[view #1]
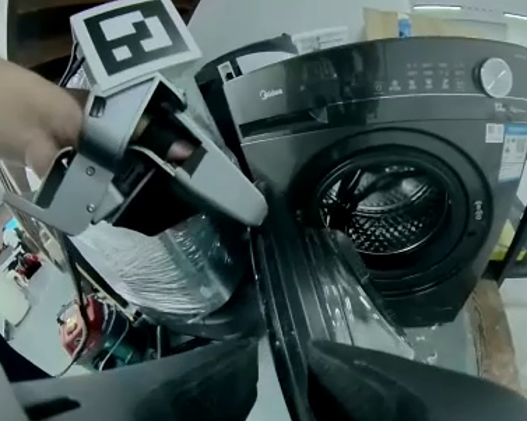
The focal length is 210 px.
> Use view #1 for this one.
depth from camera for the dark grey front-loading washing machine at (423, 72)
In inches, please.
approximately 9.8 inches
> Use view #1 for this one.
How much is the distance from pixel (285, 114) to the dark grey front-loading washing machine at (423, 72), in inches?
approximately 9.6 inches
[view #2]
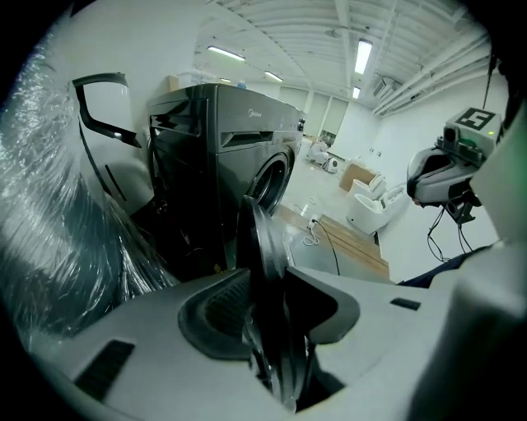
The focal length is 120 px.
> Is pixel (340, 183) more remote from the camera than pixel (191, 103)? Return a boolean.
true
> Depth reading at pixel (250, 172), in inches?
approximately 14.2 inches
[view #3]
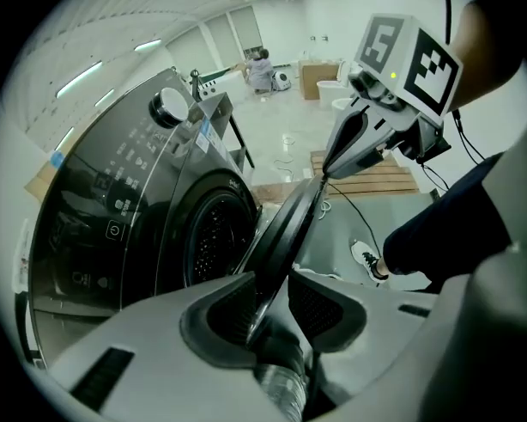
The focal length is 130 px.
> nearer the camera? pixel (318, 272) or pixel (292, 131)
pixel (318, 272)
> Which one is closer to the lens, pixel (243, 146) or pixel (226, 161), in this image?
pixel (226, 161)
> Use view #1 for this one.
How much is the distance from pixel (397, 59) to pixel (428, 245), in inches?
approximately 18.3 inches
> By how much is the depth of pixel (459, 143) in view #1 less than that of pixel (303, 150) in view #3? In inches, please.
44.5 inches
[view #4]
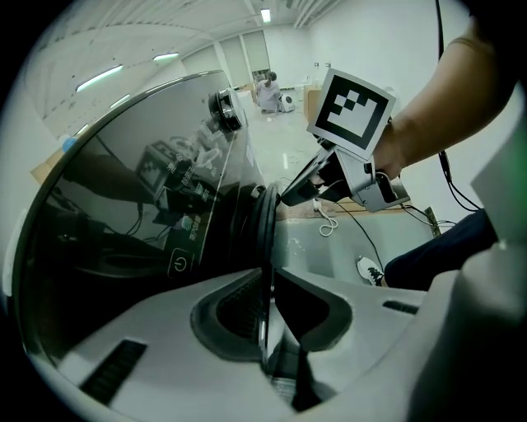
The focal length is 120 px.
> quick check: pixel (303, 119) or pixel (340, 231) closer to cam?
pixel (340, 231)
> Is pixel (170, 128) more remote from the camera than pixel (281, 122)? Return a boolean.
false
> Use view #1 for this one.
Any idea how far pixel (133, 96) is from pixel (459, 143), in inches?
approximately 17.3 inches
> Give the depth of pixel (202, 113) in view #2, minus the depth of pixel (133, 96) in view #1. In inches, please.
3.2 inches
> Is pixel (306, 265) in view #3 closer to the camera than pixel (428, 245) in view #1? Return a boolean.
false
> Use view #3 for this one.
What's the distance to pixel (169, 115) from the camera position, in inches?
approximately 5.6 inches
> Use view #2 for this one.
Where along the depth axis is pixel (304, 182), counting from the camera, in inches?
approximately 97.4 inches
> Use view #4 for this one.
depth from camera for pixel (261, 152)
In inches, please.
approximately 72.4 inches
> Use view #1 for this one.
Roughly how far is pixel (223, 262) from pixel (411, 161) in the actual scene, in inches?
approximately 24.5 inches
